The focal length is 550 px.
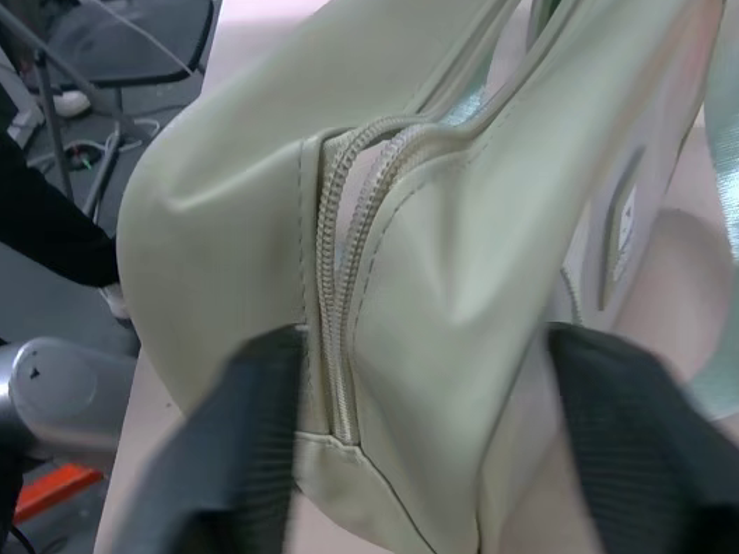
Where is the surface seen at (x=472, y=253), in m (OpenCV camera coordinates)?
(0.018, -0.004, 0.098)

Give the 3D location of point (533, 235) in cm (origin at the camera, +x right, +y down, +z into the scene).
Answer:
(2.9, -0.7, 9.7)

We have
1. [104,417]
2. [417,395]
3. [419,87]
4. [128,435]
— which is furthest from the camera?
[104,417]

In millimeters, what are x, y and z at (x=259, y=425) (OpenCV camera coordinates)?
(-14, 20, 72)

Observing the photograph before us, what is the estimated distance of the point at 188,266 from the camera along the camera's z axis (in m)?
0.103

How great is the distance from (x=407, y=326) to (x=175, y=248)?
4.5 cm

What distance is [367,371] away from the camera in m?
0.100

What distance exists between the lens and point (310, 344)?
0.345 ft

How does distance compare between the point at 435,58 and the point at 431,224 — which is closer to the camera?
the point at 431,224

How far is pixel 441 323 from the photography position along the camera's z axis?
0.093m

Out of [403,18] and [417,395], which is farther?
[403,18]

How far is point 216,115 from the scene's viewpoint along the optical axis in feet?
0.348

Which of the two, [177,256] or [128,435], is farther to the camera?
[128,435]

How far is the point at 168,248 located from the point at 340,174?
0.035 meters

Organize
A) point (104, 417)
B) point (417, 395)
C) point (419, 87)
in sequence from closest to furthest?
point (417, 395), point (419, 87), point (104, 417)

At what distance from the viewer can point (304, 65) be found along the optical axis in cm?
11.8

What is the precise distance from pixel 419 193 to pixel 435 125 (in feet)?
0.059

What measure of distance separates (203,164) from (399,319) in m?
0.046

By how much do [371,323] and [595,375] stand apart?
0.037 metres

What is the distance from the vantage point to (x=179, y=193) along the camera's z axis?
99 mm

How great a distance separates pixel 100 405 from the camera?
0.412m

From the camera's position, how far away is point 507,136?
112 millimetres

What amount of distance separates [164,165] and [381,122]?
40mm
